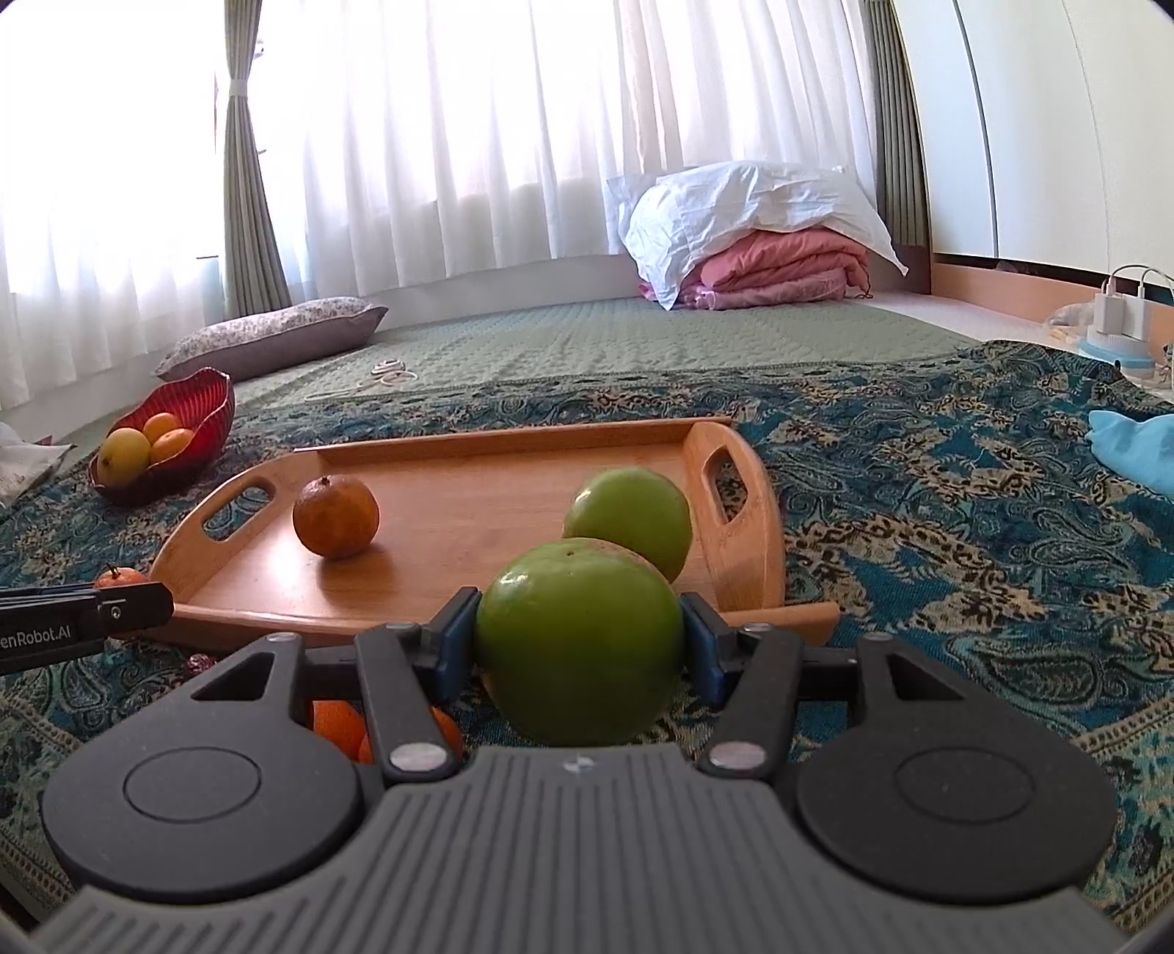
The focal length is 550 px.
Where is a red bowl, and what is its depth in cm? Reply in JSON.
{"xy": [202, 398], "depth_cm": 58.1}
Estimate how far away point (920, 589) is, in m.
0.217
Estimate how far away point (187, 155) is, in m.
1.256
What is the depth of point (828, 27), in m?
1.250
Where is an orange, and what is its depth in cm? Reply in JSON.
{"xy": [173, 442], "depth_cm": 47.9}
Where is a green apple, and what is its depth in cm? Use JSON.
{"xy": [580, 627], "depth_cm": 10.6}
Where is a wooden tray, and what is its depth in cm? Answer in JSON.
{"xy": [467, 505], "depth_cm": 35.4}
